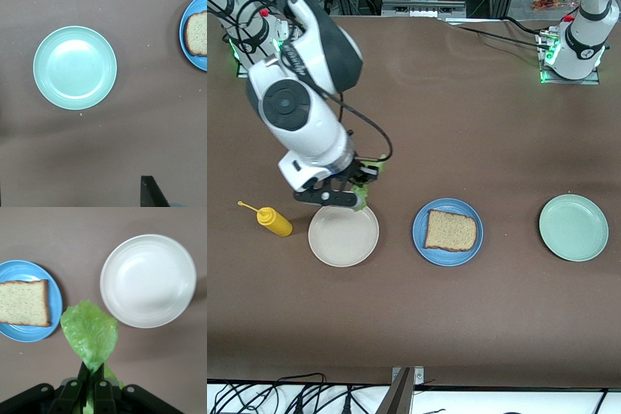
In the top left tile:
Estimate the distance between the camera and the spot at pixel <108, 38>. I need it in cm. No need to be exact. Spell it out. fifty-eight centimetres
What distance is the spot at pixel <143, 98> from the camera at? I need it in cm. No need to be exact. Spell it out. sixty-two centimetres
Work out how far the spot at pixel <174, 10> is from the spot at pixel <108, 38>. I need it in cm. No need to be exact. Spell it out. eighteen centimetres
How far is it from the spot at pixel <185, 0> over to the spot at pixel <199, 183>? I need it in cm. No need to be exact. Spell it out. forty-nine centimetres
